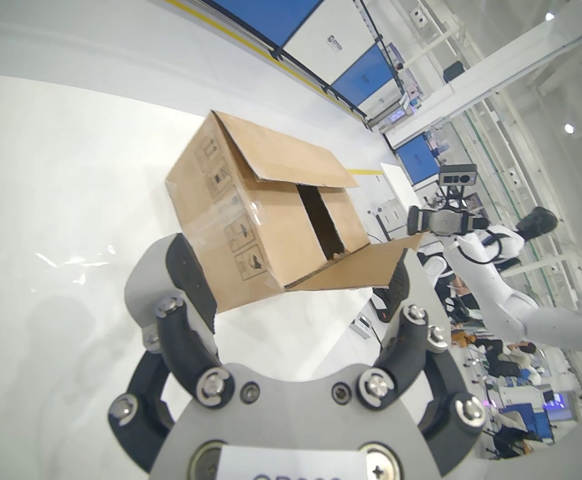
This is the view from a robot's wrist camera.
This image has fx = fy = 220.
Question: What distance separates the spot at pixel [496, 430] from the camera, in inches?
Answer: approximately 122.2 in

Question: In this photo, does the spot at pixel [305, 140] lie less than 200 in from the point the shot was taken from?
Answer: yes

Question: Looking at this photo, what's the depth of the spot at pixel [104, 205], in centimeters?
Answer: approximately 27.9 cm

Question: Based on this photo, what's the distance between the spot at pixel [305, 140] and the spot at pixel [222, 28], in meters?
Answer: approximately 1.327 m

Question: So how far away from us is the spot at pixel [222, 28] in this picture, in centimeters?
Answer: approximately 198.0 cm

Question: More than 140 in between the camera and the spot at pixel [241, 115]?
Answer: no

